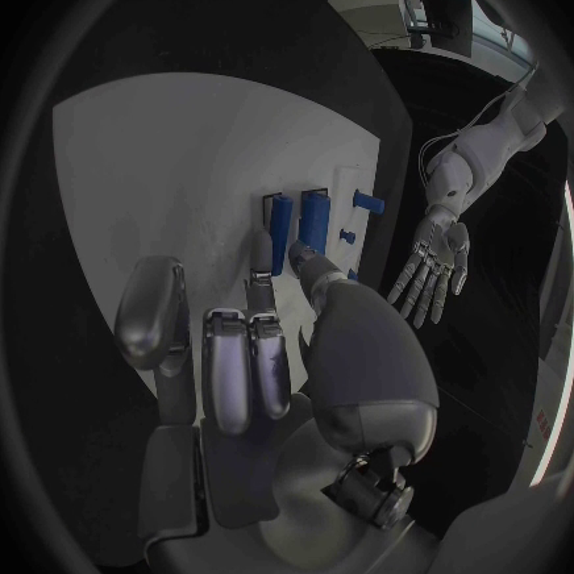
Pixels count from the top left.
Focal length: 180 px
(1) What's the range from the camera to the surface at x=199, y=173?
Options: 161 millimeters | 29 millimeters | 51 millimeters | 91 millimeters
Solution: 91 millimeters
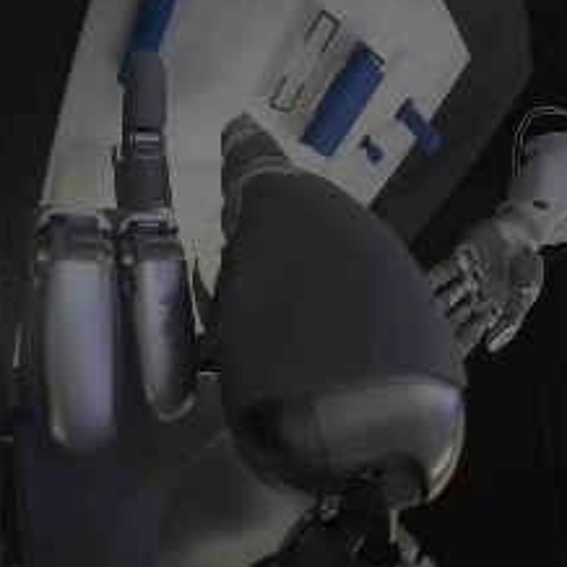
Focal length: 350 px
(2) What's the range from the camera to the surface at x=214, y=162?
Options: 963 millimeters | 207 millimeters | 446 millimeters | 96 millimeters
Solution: 207 millimeters
